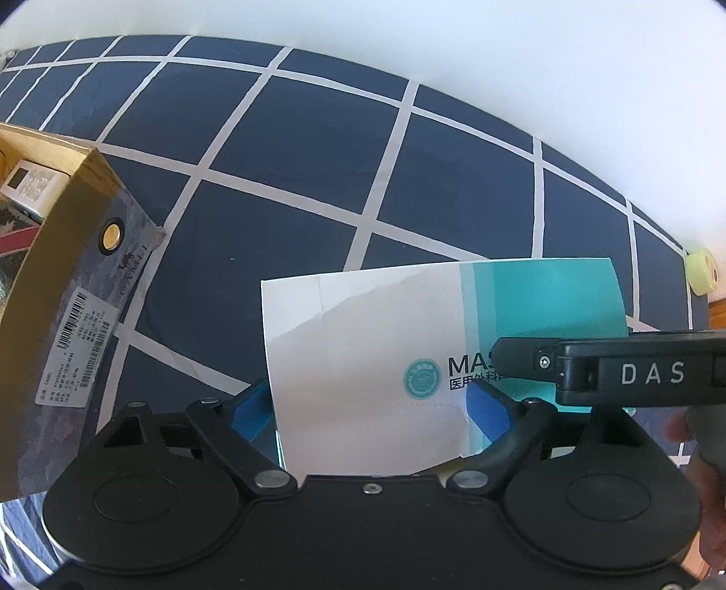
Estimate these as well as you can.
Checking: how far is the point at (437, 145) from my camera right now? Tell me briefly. Roughly 30.4 centimeters.
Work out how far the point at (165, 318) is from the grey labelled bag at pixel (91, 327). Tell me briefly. approx 6.2 centimeters
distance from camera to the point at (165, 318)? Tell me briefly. I'd estimate 22.5 centimeters.
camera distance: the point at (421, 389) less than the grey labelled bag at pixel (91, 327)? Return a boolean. True
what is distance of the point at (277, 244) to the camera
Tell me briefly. Close to 25.4 centimeters.
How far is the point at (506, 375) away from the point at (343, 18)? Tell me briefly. About 37.2 centimeters apart.
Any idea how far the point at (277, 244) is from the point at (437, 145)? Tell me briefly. That's roughly 18.3 centimeters.
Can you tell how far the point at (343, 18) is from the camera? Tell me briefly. That's 26.9 centimeters.
